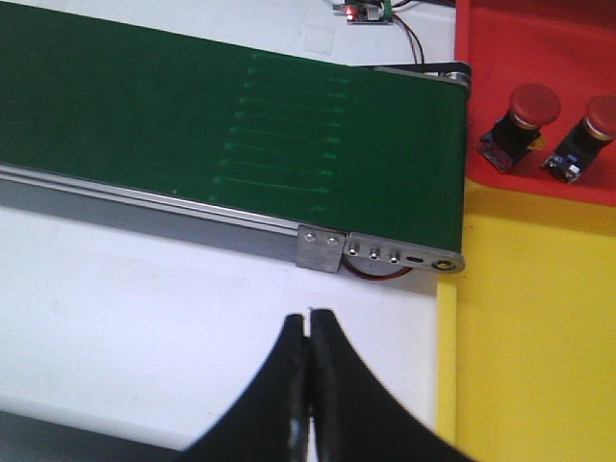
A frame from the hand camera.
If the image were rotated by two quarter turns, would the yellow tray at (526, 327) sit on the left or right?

Left.

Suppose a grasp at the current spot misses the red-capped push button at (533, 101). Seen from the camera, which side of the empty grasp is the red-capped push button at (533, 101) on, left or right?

Right.

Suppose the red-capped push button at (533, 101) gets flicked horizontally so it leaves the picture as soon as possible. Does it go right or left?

Right.

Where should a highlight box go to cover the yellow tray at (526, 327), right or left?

Right.

